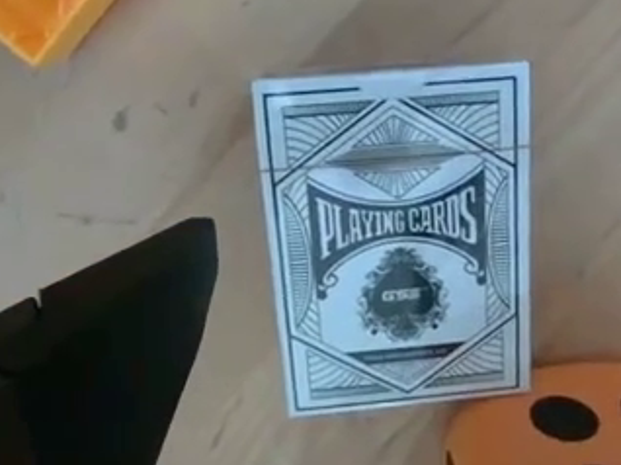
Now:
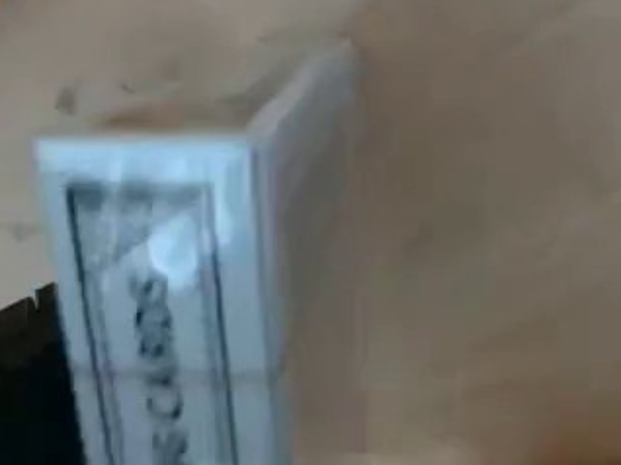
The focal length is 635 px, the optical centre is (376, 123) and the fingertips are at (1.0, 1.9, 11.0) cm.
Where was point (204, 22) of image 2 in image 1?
[215, 60]
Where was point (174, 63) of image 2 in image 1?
[194, 90]
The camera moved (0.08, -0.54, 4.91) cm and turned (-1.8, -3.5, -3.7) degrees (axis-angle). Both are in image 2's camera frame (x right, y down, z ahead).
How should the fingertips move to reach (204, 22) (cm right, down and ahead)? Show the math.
Match in image 1: (215, 60)
Lens distortion: small
With the camera's turn undone = (215, 60) rotated by (1.8, 3.5, 3.7) degrees = (260, 32)
Parallax in x = 260 - 204 = 56 px
Pixels from centre = 260 - 376 = -116 px
Depth = (focal length * move right - pixels from centre * move ahead) / parallax = (635 * 0.08 - (-116) * 4.91) / 56 = (50.8 - (-569.56)) / 56 = 620.36 / 56 = 11.1 cm
Right of the camera = (x - centre x) * depth / focal length = (204 - 376) * 11.1 / 635 = -3.0 cm
Down from the camera = (y - centre y) * depth / focal length = (22 - 123) * 11.1 / 635 = -1.8 cm
Offset = (right, down, depth) - fingertips = (-3.0, -1.8, 11.1) - (1.0, 1.9, 11.0) = (-4.0, -3.7, 0.1) cm
Between the fingers? no
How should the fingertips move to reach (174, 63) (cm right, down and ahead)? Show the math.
Match in image 1: (194, 90)
Lens distortion: small
With the camera's turn undone = (194, 90) rotated by (1.8, 3.5, 3.7) degrees = (238, 60)
Parallax in x = 238 - 174 = 64 px
Pixels from centre = 238 - 376 = -138 px
Depth = (focal length * move right - pixels from centre * move ahead) / parallax = (635 * 0.08 - (-138) * 4.91) / 64 = (50.8 - (-677.58)) / 64 = 728.38 / 64 = 11.4 cm
Right of the camera = (x - centre x) * depth / focal length = (174 - 376) * 11.4 / 635 = -3.6 cm
Down from the camera = (y - centre y) * depth / focal length = (63 - 123) * 11.4 / 635 = -1.1 cm
Offset = (right, down, depth) - fingertips = (-3.6, -1.1, 11.4) - (1.0, 1.9, 11.0) = (-4.6, -3.0, 0.4) cm
Between the fingers? no
